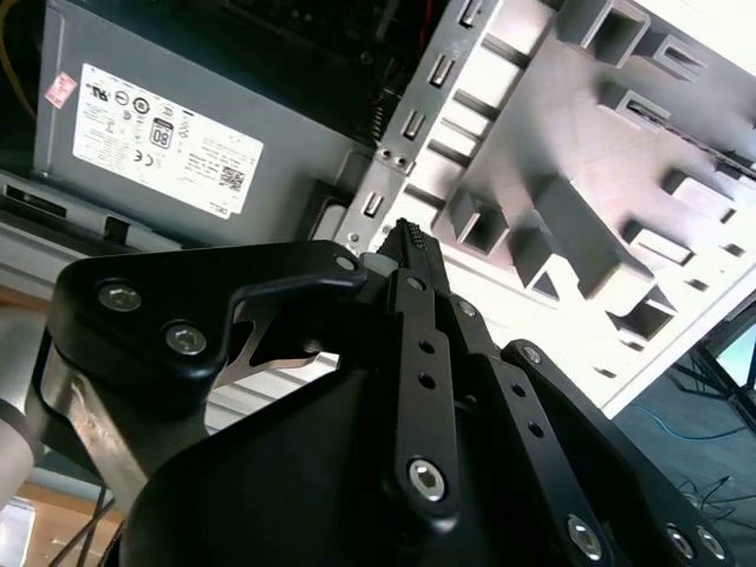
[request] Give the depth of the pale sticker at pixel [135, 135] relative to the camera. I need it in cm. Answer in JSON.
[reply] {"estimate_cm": 20.3}
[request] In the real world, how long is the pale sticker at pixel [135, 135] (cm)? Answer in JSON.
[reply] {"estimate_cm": 7.8}
